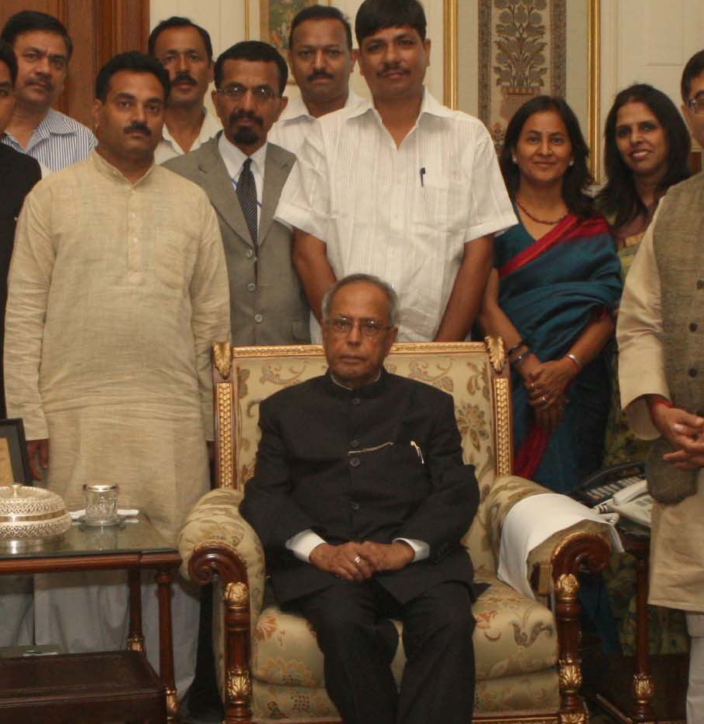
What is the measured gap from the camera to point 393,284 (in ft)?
13.1

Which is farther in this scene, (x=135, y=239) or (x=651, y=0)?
(x=651, y=0)

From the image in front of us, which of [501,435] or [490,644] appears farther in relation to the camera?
[501,435]

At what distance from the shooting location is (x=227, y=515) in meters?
3.29

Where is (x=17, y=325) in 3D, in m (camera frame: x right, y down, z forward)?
(-0.84, -0.09, 3.67)

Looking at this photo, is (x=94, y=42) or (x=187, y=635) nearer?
(x=187, y=635)

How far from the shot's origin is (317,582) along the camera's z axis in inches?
126

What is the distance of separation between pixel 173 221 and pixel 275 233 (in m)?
0.41

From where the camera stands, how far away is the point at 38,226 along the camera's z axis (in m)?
3.69

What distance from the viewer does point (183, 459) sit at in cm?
373

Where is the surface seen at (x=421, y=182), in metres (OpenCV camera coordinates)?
(0.19, -0.49, 4.01)

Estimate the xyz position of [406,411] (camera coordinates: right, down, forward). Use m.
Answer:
(0.13, 0.12, 3.45)

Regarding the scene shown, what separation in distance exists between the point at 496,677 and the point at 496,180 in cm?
147

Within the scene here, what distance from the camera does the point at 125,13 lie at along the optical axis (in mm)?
5672

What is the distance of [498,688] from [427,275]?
126 centimetres

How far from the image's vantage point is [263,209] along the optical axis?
4.08 m

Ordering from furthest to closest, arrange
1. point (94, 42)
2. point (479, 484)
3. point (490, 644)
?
point (94, 42) > point (479, 484) > point (490, 644)

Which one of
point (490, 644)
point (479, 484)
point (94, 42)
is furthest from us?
point (94, 42)

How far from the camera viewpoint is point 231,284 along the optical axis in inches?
160

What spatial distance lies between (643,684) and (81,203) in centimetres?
181

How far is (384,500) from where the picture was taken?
11.1 ft

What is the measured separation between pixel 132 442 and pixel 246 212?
0.79 metres

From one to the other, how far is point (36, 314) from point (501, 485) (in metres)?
1.25
